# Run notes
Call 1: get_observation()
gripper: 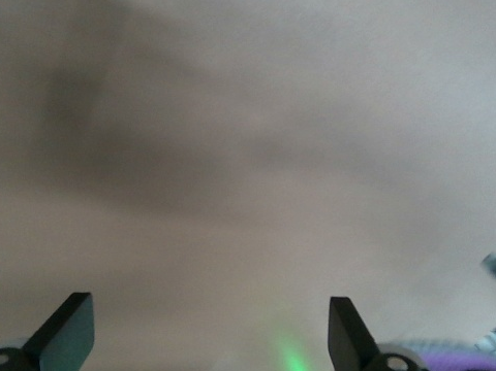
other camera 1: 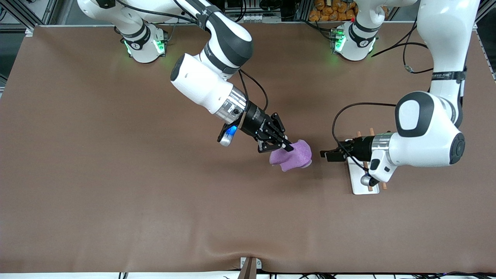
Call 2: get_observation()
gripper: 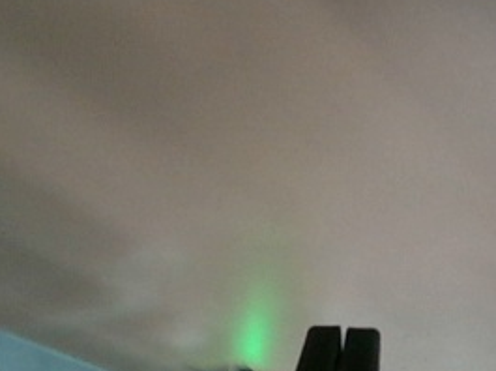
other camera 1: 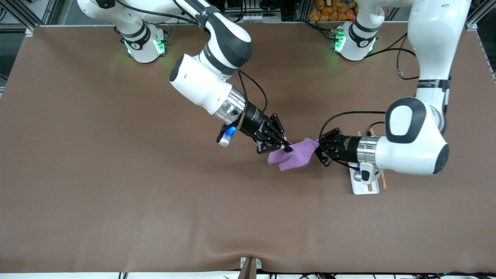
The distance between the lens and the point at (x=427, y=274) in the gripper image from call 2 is 72 cm.
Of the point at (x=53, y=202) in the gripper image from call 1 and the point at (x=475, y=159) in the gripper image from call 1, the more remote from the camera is the point at (x=475, y=159) in the gripper image from call 1.
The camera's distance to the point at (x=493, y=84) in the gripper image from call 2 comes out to 46 cm.
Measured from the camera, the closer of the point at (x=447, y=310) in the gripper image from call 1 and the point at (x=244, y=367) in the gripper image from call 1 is the point at (x=244, y=367) in the gripper image from call 1.
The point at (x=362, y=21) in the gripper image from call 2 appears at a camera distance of 43 cm.
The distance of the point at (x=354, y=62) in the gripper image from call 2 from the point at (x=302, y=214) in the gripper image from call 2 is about 21 cm.
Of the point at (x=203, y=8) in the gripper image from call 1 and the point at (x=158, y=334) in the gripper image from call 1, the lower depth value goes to the point at (x=203, y=8) in the gripper image from call 1.
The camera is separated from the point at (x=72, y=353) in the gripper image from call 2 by 103 cm.
